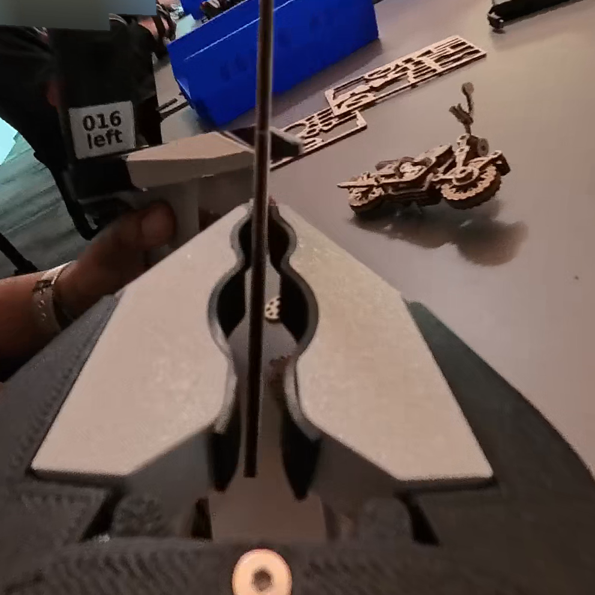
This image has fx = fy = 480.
closer: the surface at (559,35) or the surface at (182,293):
surface at (182,293)
camera depth of the surface at (10,549) (cm):
6
sensor-to-surface at (262,421) distance (cm):
28
the surface at (533,215) distance from viewpoint (cm):
31
